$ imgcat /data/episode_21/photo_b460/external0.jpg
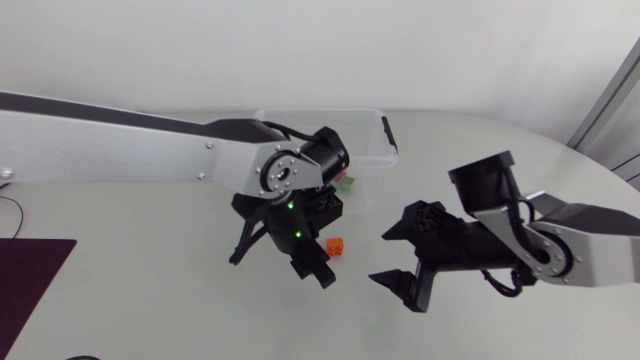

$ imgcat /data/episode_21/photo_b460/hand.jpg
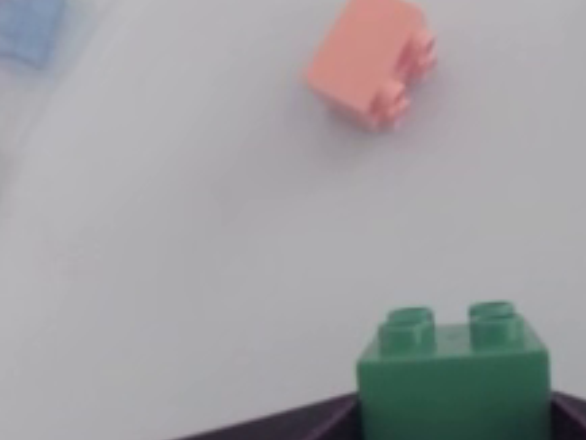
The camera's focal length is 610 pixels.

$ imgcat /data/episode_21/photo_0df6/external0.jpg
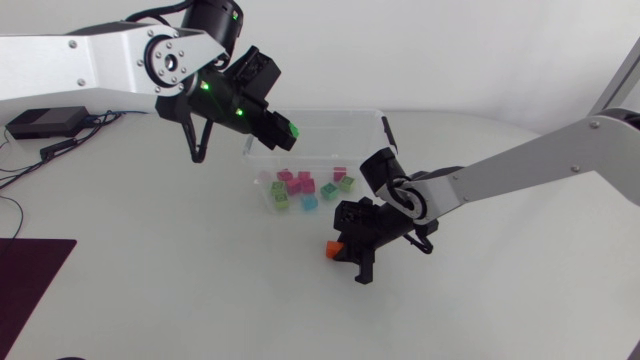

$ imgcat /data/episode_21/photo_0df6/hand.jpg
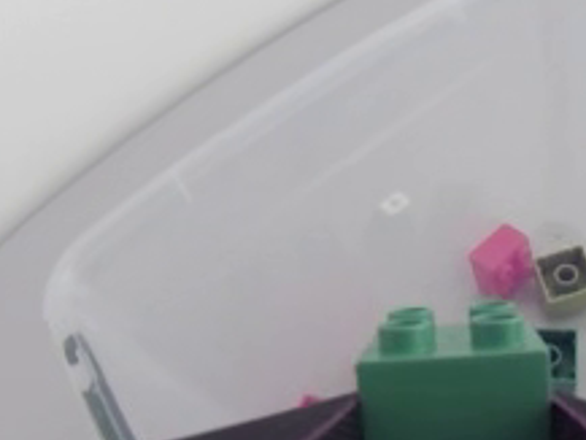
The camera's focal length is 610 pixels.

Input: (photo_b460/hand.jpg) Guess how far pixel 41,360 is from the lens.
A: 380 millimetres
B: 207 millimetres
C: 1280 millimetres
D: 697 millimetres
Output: B
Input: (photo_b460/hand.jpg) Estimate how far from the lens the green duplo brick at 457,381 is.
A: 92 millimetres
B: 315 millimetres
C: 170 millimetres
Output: A
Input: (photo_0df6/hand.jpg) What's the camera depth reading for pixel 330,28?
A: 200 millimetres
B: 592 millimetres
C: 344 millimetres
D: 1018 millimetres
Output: B
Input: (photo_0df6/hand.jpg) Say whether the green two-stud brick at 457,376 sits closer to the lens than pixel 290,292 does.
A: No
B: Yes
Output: B
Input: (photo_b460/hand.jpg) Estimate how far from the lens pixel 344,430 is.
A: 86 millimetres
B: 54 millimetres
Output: A
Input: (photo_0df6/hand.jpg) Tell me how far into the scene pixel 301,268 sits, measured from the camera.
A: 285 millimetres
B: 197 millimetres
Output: A
